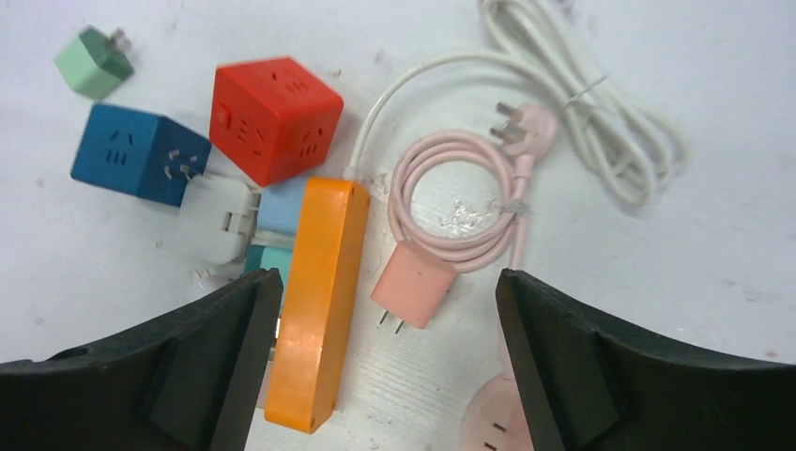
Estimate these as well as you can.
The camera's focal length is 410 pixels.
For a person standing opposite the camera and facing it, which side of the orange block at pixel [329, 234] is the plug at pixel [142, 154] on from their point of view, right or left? right
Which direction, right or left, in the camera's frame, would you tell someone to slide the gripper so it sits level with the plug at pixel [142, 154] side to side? left
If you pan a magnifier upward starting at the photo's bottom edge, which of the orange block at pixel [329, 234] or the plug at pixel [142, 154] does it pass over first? the orange block
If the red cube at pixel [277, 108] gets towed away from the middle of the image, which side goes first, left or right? left
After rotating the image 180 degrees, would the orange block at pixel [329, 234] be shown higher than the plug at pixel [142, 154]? yes
